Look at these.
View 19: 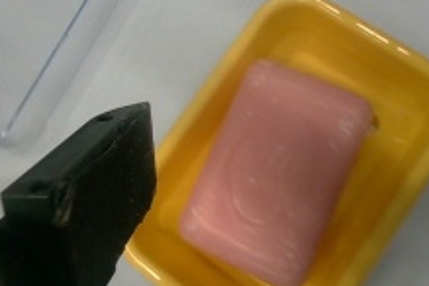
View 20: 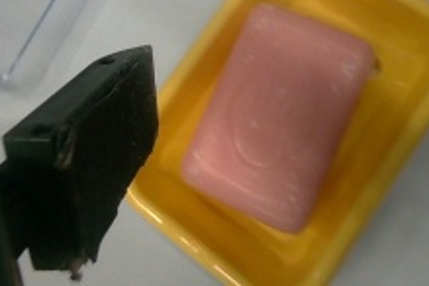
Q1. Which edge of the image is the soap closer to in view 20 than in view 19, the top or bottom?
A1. Top

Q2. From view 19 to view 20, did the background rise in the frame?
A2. Yes

